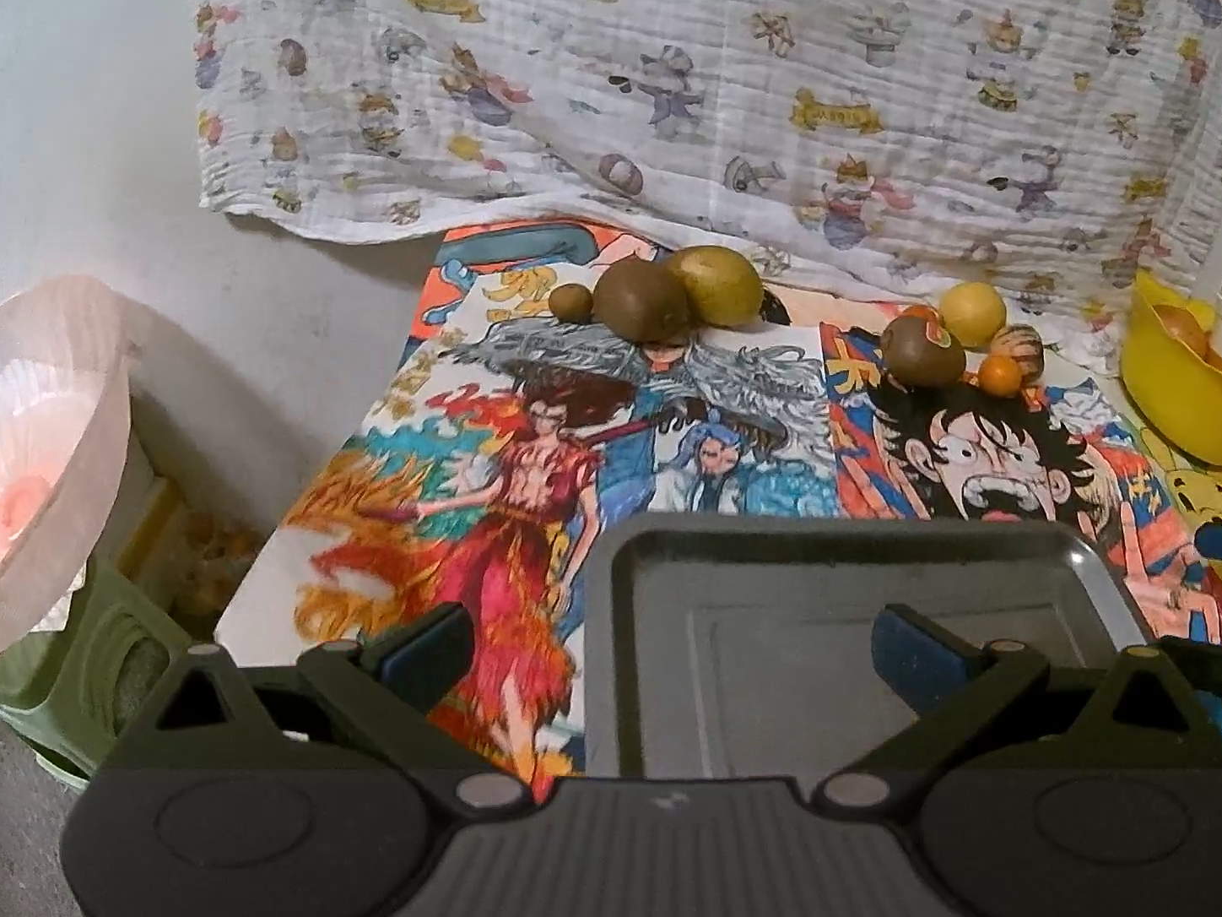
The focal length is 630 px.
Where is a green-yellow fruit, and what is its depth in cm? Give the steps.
Position in the image: (721, 280)
Opposite edges: (699, 245), (743, 324)
Span in the image = sqrt((743 - 699)^2 + (324 - 245)^2) = 90 px
Physical span: about 6.3 cm
Distance = focal length * physical span / span in the image = 630 * 6.3 / 90 = 44.1 cm
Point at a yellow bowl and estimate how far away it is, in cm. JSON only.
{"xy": [1190, 402], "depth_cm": 40.1}
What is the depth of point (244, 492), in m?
0.790
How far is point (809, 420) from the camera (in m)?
0.380
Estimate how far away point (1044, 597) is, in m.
0.303
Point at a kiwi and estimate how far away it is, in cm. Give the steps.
Position in the image: (641, 299)
Opposite edges: (592, 299), (689, 299)
Span in the image = 689 - 592 = 97 px
Physical span: about 6.2 cm
Distance = focal length * physical span / span in the image = 630 * 6.2 / 97 = 40.3 cm
